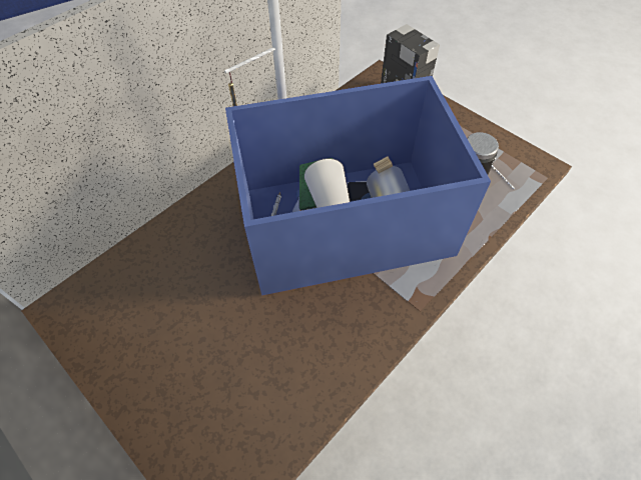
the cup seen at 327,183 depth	75.8 cm
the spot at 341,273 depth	85.2 cm
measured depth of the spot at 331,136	91.0 cm
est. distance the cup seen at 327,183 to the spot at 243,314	28.1 cm
